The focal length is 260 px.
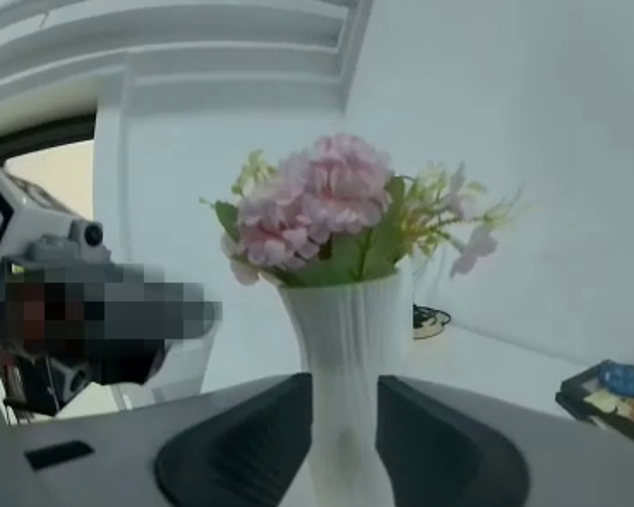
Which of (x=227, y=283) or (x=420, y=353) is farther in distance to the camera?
(x=227, y=283)

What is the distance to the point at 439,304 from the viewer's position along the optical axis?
65.1 cm

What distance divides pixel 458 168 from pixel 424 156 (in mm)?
133

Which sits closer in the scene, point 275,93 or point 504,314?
point 504,314

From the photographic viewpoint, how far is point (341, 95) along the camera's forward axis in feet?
3.592

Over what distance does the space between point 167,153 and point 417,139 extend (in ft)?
2.949

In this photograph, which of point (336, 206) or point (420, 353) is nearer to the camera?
point (336, 206)

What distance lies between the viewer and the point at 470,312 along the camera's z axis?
54.7 cm

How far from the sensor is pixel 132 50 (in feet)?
2.728

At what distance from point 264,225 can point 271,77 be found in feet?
3.936

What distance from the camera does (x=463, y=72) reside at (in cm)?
45.5

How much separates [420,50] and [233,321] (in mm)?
1048

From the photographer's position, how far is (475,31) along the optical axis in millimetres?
392

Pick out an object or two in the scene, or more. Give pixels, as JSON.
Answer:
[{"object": "tall white ribbed vase", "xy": [346, 351]}]

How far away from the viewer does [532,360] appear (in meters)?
0.358

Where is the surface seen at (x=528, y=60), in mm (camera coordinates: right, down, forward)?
(367, -348, 308)

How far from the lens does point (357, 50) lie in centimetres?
89.0

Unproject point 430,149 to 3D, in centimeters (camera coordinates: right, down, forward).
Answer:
(29.3, -27.3, 60.9)
